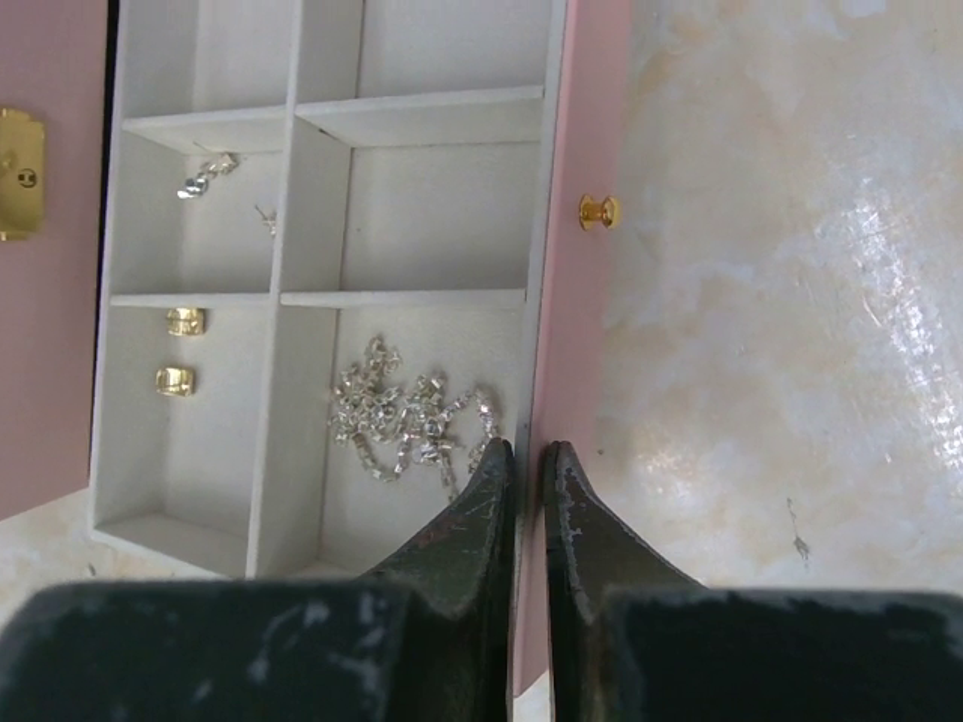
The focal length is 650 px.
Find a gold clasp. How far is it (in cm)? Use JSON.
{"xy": [6, 131], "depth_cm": 18.6}
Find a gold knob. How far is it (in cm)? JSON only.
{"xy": [595, 211], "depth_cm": 15.3}
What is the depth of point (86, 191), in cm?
21.2
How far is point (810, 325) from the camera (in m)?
0.208
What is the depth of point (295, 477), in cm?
20.0
